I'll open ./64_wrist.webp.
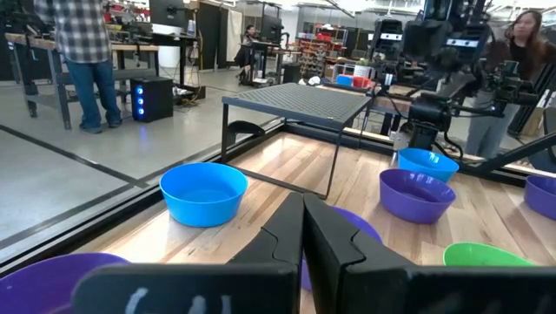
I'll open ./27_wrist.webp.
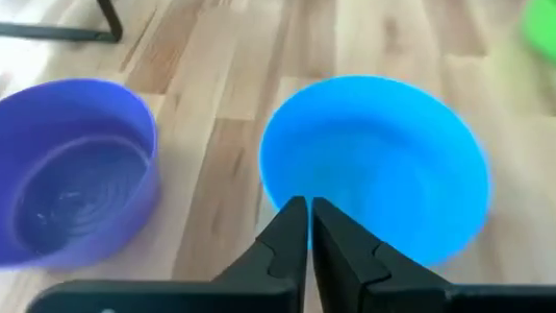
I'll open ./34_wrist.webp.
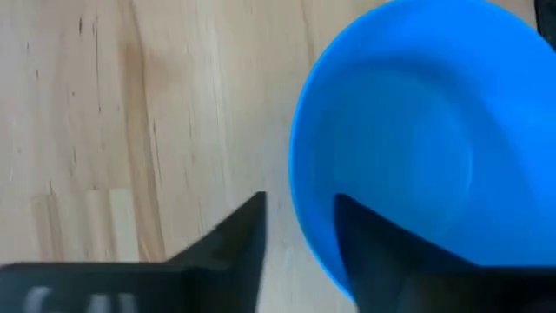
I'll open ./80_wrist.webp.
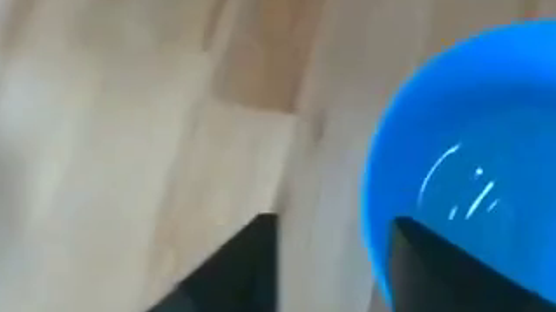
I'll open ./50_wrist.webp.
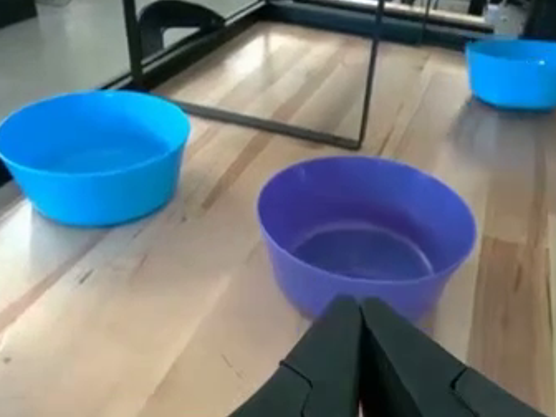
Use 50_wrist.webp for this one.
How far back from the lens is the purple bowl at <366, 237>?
Around 33.4 cm.
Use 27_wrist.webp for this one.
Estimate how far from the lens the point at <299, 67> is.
About 27.4 cm from the camera.
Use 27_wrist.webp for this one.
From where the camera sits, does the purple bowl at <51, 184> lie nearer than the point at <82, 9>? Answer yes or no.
Yes
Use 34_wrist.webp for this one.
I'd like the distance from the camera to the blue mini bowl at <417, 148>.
Roughly 13.0 cm.
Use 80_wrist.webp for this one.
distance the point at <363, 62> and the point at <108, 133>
I get 10.7 cm.
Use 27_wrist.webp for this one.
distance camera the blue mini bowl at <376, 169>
21.2 cm from the camera.
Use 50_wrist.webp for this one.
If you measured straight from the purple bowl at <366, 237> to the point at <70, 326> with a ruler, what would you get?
About 17.5 cm, straight-line.
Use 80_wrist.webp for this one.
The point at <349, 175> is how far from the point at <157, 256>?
Best guess: 7.8 cm.
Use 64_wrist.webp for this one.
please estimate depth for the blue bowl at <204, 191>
I'd say 42.8 cm.
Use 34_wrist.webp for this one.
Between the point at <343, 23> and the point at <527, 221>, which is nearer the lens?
It's the point at <527, 221>.
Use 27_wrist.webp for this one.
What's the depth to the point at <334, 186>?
Its depth is about 20.9 cm.
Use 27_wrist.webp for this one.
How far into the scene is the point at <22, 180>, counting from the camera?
Depth: 21.5 cm.
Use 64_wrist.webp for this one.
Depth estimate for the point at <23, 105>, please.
Estimated at 287.3 cm.
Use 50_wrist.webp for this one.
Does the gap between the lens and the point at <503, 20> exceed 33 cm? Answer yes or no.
Yes
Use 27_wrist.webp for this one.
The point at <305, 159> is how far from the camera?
Estimated at 21.4 cm.
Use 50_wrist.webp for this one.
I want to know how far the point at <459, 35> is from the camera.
About 64.0 cm.
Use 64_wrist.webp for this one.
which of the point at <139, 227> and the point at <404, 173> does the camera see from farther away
The point at <404, 173> is the more distant one.
